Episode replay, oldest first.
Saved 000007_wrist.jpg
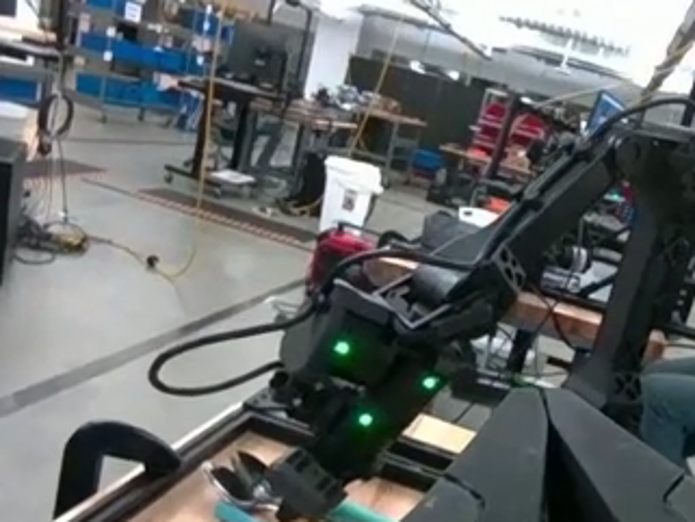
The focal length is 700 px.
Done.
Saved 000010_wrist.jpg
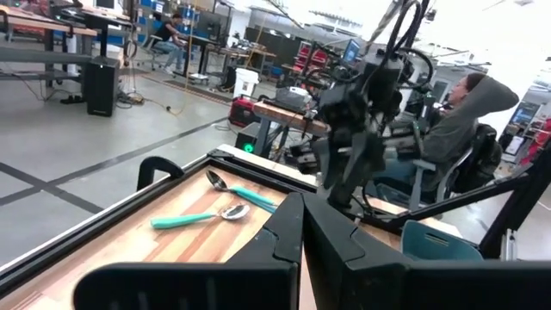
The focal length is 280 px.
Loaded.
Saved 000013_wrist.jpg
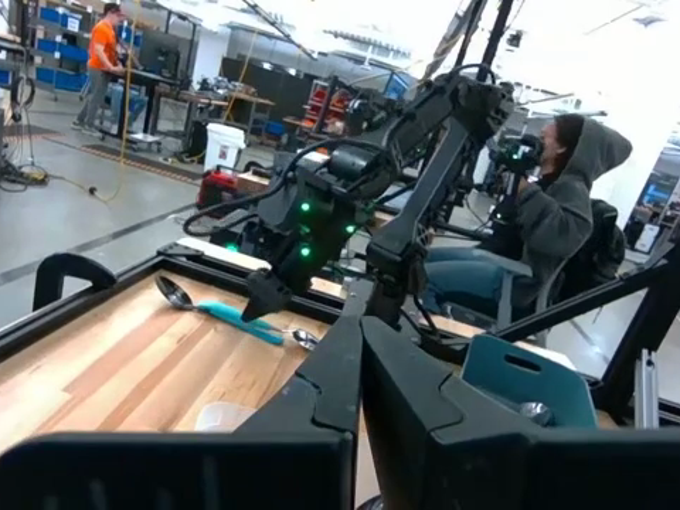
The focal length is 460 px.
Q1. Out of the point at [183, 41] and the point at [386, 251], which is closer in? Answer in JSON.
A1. {"answer": "point at [386, 251]"}

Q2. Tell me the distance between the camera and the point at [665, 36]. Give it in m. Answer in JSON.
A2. {"answer_m": 4.43}

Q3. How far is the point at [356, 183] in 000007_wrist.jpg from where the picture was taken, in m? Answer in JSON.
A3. {"answer_m": 5.00}

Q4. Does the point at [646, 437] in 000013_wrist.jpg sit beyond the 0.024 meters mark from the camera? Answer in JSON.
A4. {"answer": true}

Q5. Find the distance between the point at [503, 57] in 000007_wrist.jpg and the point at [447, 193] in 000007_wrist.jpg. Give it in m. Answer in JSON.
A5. {"answer_m": 1.10}

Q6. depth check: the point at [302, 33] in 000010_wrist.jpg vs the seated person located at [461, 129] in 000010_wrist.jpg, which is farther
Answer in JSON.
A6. {"answer": "point at [302, 33] in 000010_wrist.jpg"}

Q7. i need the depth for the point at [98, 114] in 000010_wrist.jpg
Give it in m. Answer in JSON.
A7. {"answer_m": 3.18}

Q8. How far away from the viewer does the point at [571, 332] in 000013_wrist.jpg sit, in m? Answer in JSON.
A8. {"answer_m": 3.51}

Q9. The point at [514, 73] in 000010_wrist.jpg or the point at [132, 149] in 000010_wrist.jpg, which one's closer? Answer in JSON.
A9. {"answer": "point at [132, 149] in 000010_wrist.jpg"}

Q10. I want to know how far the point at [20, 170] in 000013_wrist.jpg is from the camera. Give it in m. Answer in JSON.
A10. {"answer_m": 3.49}

